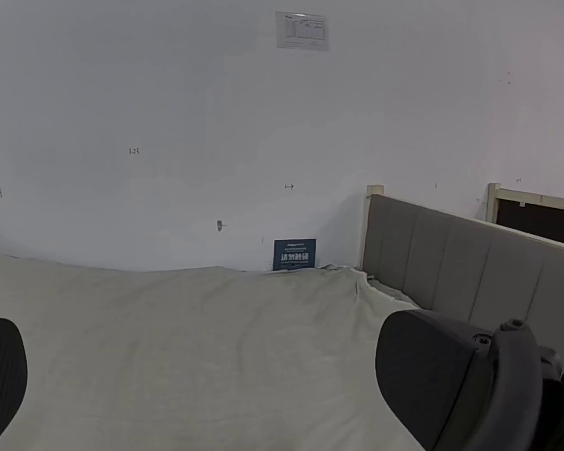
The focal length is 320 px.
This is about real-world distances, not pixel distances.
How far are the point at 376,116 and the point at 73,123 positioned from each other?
4.122 feet

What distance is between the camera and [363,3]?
116.1cm

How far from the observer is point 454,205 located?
4.892 ft

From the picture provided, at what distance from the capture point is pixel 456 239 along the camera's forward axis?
0.757 m

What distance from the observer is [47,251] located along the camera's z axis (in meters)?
1.072

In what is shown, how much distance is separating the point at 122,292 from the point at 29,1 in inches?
50.65

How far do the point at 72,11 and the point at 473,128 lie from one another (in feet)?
6.471

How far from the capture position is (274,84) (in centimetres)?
114.9

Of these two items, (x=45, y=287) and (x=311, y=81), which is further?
(x=311, y=81)

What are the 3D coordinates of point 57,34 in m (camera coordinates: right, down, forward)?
(-0.884, -0.749, 0.873)

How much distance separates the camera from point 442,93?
1.350 meters

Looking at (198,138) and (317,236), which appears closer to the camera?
(198,138)

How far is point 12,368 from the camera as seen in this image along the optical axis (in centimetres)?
6.5

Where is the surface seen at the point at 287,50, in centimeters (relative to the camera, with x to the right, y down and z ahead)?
(4.8, -68.5, 113.0)

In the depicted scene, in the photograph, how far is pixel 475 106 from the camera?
141.6 cm

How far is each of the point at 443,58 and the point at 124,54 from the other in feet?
4.857

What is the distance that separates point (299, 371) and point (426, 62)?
139.3 cm

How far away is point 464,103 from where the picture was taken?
4.571 feet

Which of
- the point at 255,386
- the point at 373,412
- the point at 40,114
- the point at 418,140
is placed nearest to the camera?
the point at 373,412

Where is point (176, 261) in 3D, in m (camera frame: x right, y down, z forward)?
(-0.412, 0.152, 1.211)

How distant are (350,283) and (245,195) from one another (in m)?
0.513

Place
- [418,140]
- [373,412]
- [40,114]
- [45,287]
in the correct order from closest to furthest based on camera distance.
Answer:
[373,412], [45,287], [40,114], [418,140]

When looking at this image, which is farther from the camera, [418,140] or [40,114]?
[418,140]
